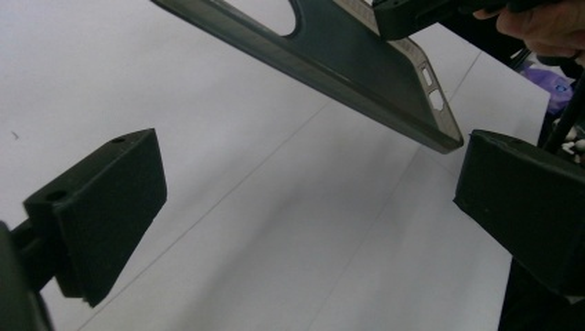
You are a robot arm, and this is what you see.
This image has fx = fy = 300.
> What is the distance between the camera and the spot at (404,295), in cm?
20.3
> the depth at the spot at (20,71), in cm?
20.8
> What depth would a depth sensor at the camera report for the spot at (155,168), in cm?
8.6
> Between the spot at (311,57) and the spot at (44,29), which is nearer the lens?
spot at (311,57)
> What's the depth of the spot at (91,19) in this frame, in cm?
25.2
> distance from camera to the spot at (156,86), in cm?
23.5
